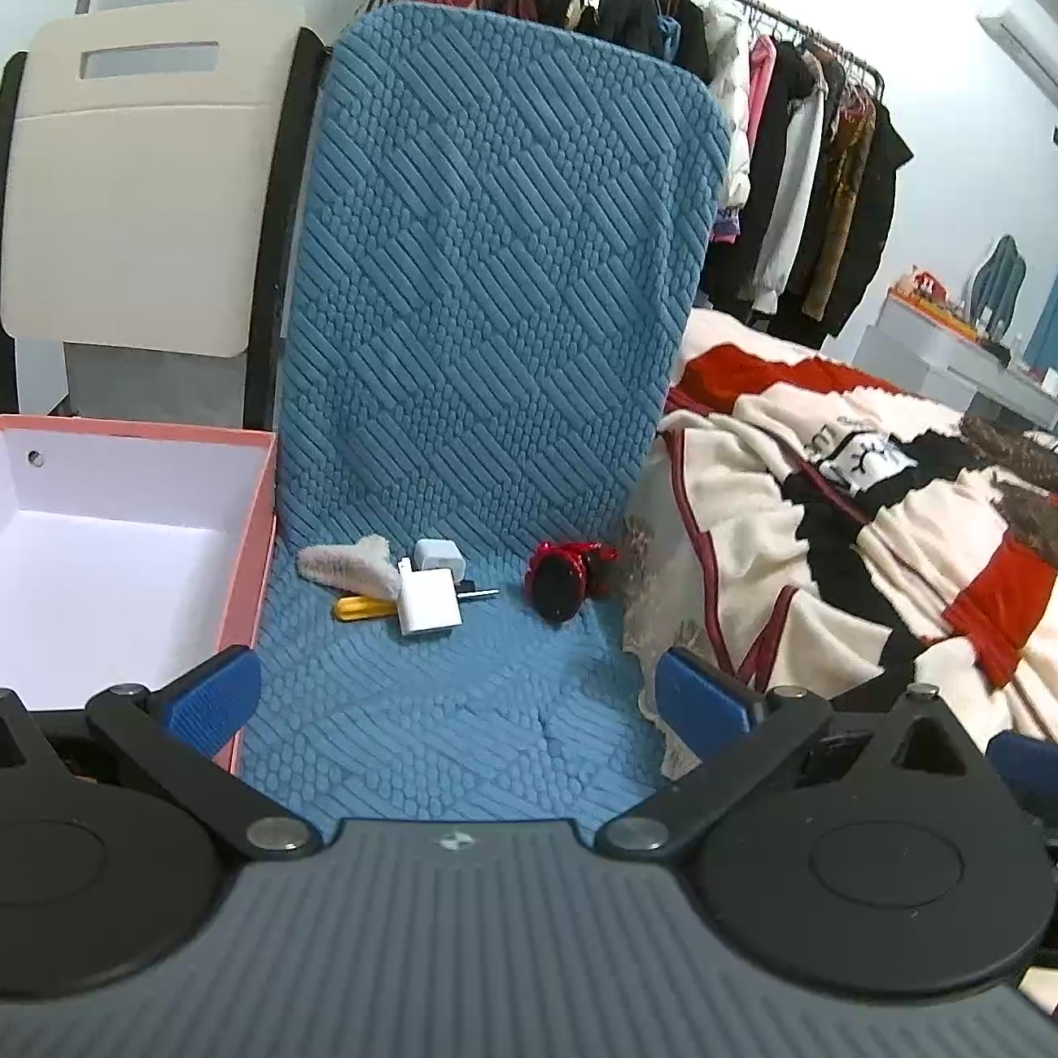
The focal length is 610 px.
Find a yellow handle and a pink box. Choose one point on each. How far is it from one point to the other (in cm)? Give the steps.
Yellow handle: at (355, 608), depth ≈ 53.3 cm
Pink box: at (70, 560), depth ≈ 51.3 cm
Difference across the image ≈ 29.4 cm
Depth difference = 53.3 - 51.3 = 2.0 cm
Total distance = √(difference across the image² + depth difference²) = √(29.4² + 2.0²) = 29.5 cm
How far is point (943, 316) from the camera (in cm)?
161.4
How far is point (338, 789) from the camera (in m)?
0.40
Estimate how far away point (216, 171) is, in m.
0.45
